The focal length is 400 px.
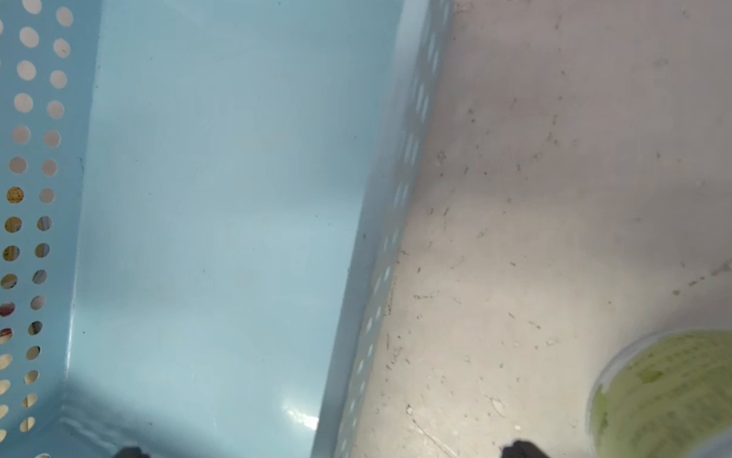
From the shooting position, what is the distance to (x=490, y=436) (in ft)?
0.554

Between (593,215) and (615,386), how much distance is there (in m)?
0.055

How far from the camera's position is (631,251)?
0.152m

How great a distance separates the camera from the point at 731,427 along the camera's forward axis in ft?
0.319

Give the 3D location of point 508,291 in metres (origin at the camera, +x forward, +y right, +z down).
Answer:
(0.164, 0.054, 0.023)

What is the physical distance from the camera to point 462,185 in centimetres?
16.7

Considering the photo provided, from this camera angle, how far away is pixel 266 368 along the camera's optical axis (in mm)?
196

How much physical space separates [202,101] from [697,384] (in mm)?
214

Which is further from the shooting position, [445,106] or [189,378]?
[189,378]

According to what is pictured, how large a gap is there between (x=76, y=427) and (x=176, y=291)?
0.400 feet

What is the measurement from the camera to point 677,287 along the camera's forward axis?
149mm

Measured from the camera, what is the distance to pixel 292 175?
0.606ft

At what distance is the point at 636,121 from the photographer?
0.150 meters

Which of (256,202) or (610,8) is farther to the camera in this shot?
(256,202)

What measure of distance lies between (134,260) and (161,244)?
22 mm

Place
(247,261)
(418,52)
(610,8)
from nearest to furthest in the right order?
(418,52) < (610,8) < (247,261)

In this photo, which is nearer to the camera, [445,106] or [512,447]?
[512,447]

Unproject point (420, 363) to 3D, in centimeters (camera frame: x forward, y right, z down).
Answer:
(17.5, 2.2, 5.4)

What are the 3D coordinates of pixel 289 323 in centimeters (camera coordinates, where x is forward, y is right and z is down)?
(19.0, -3.8, 4.2)

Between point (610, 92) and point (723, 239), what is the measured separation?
0.057 metres

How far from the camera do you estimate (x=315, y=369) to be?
0.188m

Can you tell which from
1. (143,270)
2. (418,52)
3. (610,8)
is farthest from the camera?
(143,270)

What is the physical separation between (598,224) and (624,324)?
34mm
